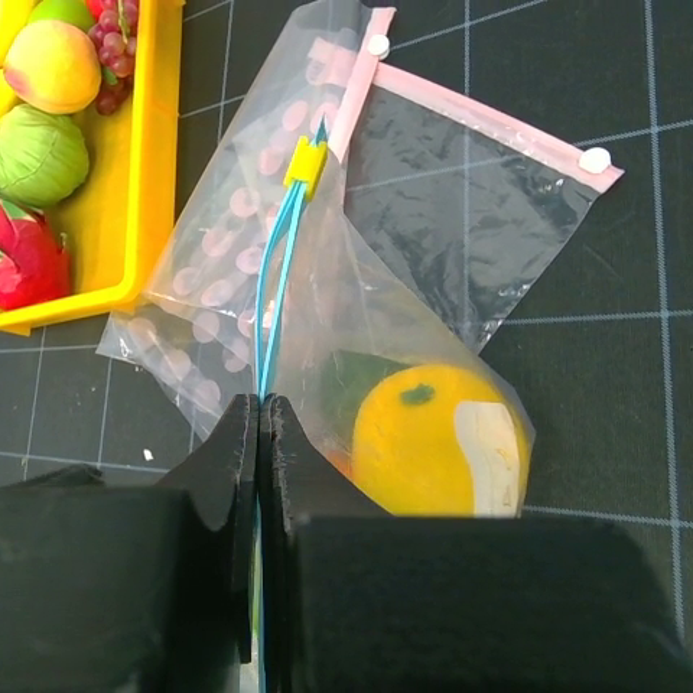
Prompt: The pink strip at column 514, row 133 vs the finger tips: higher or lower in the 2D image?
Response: Higher

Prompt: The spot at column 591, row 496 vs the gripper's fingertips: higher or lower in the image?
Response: Lower

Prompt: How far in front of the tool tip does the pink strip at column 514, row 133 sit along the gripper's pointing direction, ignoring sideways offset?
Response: Approximately 25.1 centimeters

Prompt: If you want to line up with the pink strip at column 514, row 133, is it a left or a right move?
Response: Right

